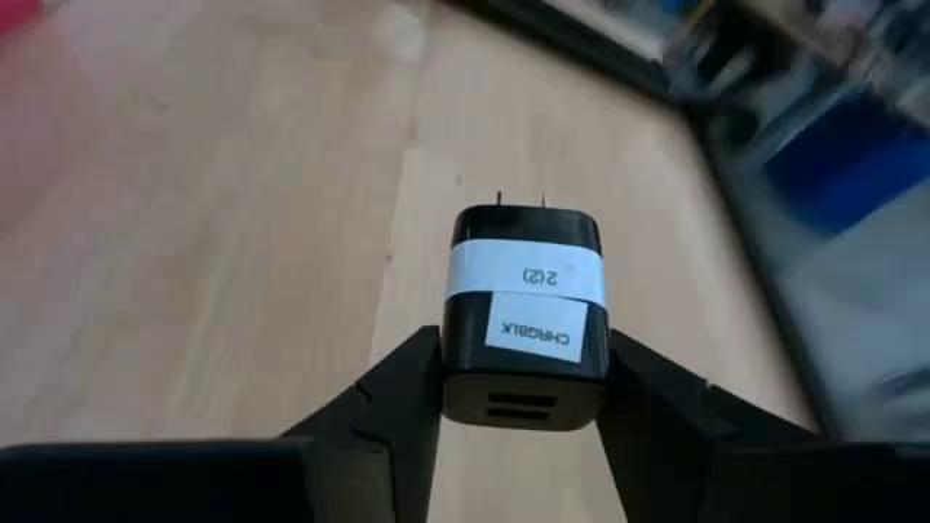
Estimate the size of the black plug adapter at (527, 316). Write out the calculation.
Actual size ≈ 4.5 cm
Edge pixels: (517, 428), (537, 208)
Size in pixels = √((537 - 517)² + (428 - 208)²) = 221 px
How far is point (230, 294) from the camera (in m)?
0.187
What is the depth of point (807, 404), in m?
0.298
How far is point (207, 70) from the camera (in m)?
0.245
